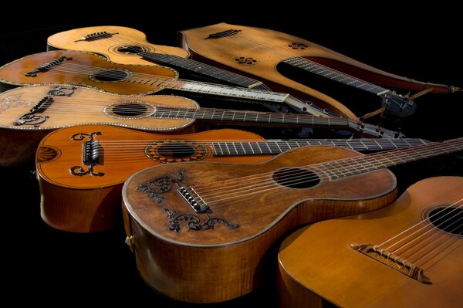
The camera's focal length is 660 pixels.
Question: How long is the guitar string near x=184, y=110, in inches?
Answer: Around 23.8 in long.

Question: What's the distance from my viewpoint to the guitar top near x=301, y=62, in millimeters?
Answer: Looks like 1568 mm.

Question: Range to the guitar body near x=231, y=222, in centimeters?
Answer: Looks like 94.5 cm.

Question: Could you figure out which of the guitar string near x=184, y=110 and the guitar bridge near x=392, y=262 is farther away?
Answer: The guitar string is deeper.

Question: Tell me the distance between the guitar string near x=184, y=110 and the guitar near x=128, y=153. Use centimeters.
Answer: Around 19.6 cm, point to point.

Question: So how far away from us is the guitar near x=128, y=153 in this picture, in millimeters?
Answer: Depth: 1120 mm.

